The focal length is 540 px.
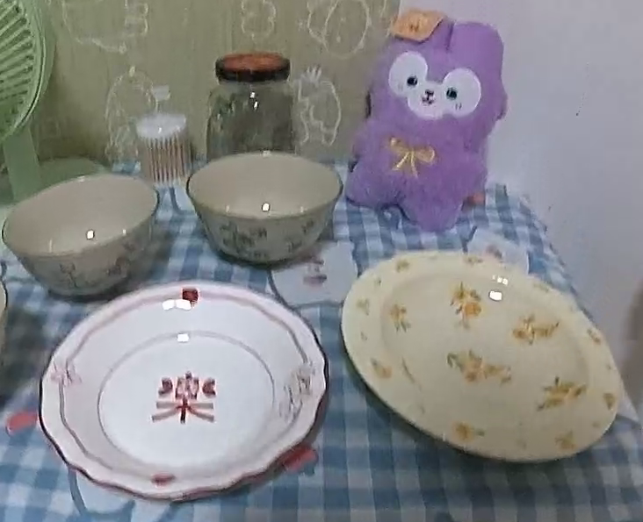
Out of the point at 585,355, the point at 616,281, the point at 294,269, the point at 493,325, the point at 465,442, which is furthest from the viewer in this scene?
the point at 616,281

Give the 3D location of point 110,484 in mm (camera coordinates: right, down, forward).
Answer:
(-109, 112, 244)

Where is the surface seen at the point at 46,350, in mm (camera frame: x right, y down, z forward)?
(-206, 59, 363)

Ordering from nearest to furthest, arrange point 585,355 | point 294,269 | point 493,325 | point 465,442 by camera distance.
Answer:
point 465,442 < point 585,355 < point 493,325 < point 294,269

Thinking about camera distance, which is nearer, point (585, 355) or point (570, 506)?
point (570, 506)

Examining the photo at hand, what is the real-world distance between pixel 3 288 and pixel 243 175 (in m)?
0.238

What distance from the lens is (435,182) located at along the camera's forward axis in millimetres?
515

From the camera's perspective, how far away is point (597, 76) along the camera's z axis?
1.861ft

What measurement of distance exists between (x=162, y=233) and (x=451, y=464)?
33.5cm

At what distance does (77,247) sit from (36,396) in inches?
5.79

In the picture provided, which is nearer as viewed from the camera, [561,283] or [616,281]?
[561,283]

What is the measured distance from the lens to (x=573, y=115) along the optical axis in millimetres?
599

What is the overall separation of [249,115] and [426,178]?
0.177 meters

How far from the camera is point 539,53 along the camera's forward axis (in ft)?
1.830

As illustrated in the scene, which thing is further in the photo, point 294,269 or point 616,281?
point 616,281

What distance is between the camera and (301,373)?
0.326 m

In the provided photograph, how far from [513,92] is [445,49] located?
121 millimetres

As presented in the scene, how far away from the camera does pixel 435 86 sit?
0.500 meters

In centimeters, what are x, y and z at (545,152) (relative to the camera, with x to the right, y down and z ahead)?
(27.6, -14.8, 62.9)

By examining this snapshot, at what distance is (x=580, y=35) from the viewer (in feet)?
1.771

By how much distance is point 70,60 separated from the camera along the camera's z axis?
54.9 centimetres

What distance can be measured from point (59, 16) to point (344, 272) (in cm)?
43.0

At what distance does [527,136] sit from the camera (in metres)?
0.619
